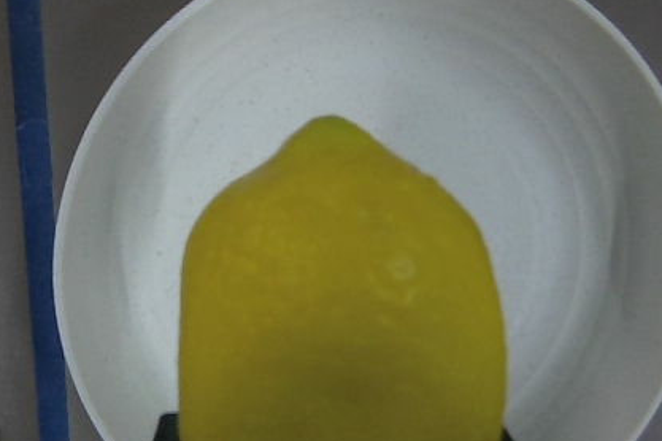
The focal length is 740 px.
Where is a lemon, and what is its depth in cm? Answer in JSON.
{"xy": [343, 351], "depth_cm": 11.4}
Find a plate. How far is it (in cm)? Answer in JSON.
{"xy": [554, 107], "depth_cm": 23.9}
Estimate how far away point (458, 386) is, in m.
0.12
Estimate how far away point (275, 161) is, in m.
0.14
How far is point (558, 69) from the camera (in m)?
0.23
